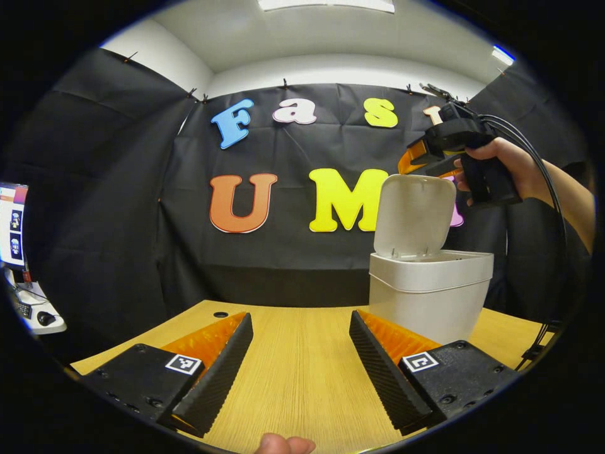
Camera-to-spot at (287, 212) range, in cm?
78.0 cm
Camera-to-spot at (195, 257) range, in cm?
74.6 cm
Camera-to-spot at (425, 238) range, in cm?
38.5 cm
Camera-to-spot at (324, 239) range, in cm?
75.8 cm
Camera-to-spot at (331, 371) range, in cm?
30.7 cm
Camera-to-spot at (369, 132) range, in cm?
82.3 cm
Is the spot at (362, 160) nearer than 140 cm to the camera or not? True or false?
True
